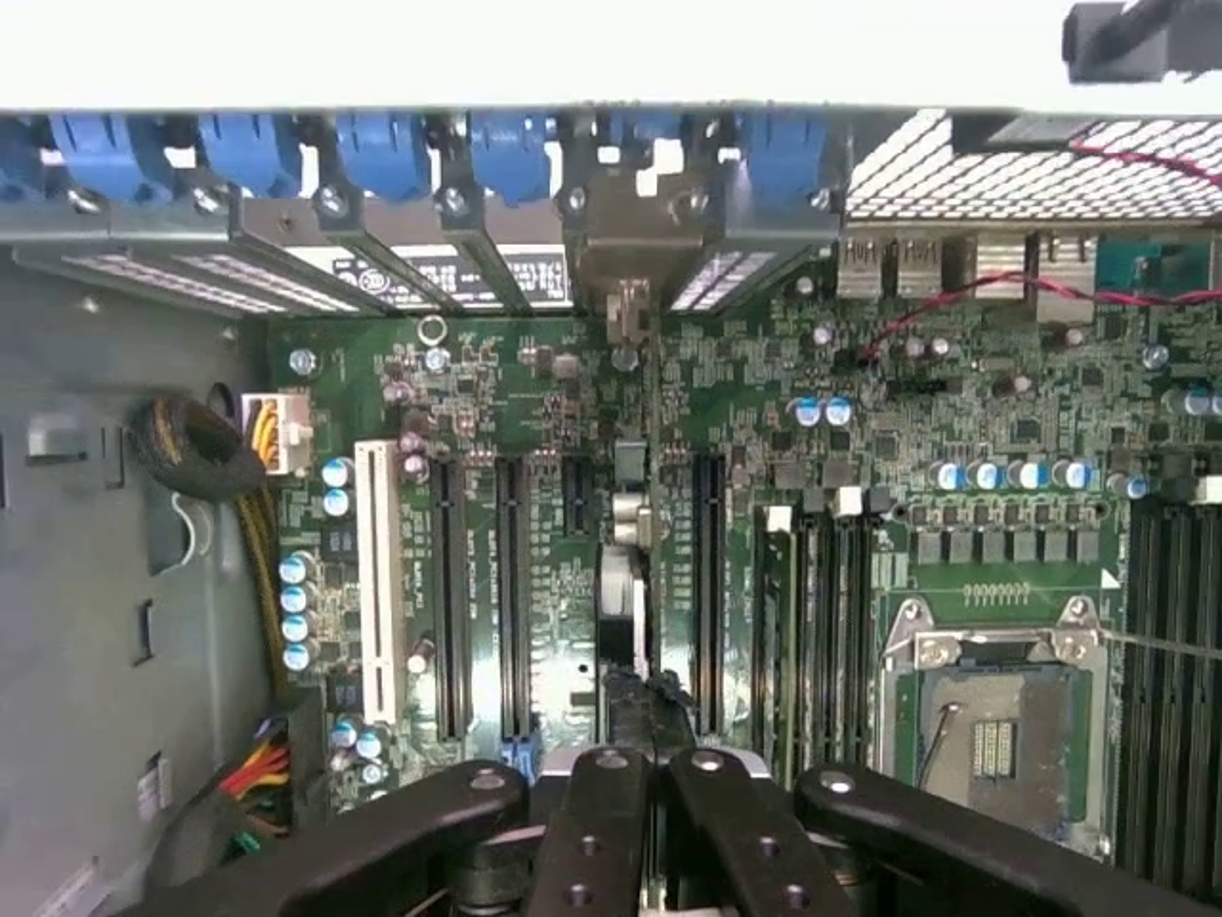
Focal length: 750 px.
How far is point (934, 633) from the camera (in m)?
0.24
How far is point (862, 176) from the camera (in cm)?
16.1
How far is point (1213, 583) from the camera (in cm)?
24.3
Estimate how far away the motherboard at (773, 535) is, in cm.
24.0
